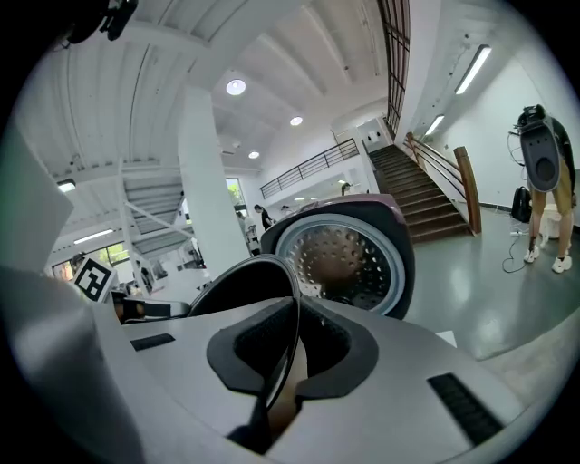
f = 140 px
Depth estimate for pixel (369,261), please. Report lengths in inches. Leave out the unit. 7.3
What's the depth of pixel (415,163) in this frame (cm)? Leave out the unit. 288.2
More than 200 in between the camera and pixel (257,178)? Yes
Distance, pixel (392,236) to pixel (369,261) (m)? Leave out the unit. 0.055
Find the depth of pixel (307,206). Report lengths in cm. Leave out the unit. 20.8
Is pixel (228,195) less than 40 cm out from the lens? No
